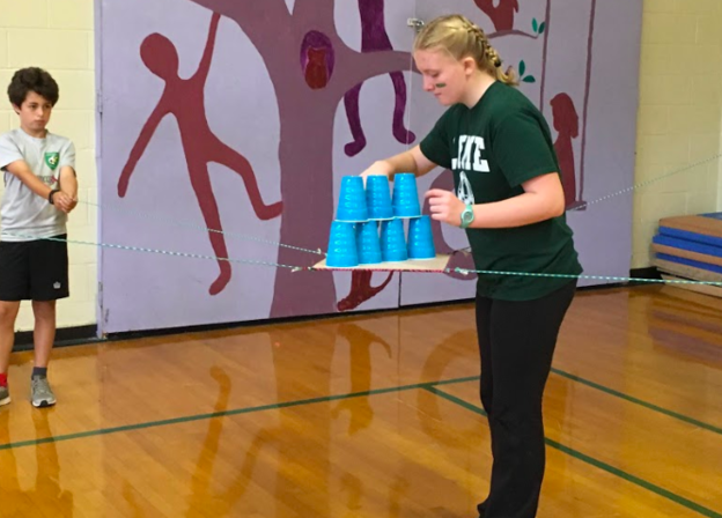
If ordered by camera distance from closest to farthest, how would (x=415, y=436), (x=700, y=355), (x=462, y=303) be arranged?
(x=415, y=436) → (x=700, y=355) → (x=462, y=303)

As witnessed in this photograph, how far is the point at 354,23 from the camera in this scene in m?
5.49

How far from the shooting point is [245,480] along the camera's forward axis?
340 cm

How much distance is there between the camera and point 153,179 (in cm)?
510

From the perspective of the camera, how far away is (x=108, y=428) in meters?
3.87

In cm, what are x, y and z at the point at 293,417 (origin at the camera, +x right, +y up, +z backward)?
(-26, -60, -402)

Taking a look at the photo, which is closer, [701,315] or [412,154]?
[412,154]

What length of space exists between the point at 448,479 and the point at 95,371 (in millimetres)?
1850

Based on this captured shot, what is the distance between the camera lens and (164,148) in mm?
5105

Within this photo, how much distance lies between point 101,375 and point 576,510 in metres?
2.23

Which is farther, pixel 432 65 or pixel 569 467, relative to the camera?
pixel 569 467

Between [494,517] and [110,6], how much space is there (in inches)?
126

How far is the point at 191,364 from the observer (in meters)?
4.72

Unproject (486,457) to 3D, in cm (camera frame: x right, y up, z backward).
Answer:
(43, -68, -365)

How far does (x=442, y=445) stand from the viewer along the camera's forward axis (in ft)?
12.3

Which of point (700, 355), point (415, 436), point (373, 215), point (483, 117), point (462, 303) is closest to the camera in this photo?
point (483, 117)

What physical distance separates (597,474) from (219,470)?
1246mm

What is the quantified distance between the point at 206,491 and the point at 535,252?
1365mm

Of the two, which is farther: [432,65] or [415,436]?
[415,436]

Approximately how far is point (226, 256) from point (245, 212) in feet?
0.81

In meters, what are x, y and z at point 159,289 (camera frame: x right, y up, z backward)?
(-0.99, -0.15, -5.19)

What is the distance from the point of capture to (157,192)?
5.11 metres

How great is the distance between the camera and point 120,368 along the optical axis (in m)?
4.66
